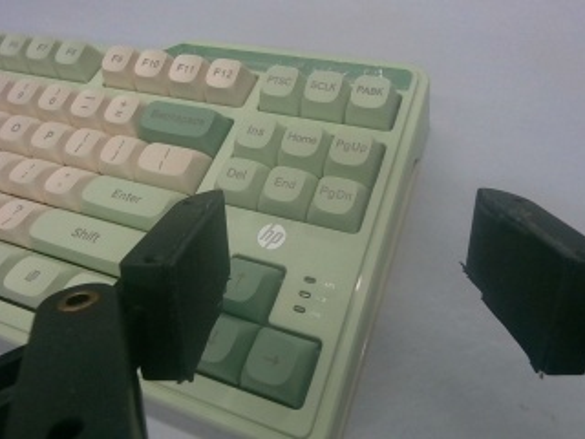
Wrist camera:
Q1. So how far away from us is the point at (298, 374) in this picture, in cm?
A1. 11 centimeters.

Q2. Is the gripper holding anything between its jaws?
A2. No, nothing

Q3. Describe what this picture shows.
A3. A green and cream HP keyboard lies on a pale surface, with the two black jaws of an open gripper in front of the camera.

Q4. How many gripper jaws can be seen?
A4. Two

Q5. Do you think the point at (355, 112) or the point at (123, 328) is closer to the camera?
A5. The point at (123, 328).

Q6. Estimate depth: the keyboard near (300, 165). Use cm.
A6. 15 centimeters.

